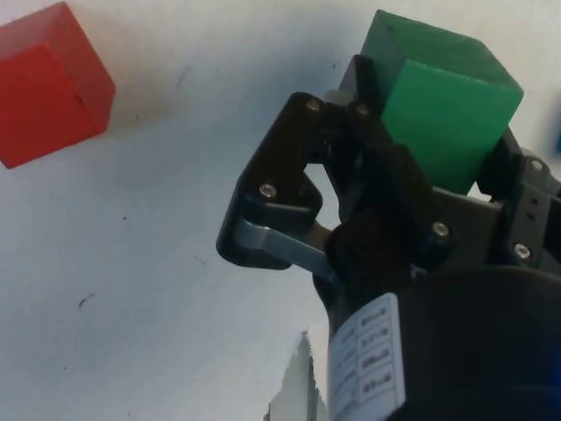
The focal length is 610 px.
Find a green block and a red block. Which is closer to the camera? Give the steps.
Green block: at (449, 98), depth ≈ 19.8 cm
Red block: at (56, 84), depth ≈ 26.5 cm
Compare the depths: 19.8 < 26.5
Answer: green block
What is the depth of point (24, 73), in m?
0.260
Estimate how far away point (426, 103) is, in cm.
19.9
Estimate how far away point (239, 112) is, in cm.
34.3
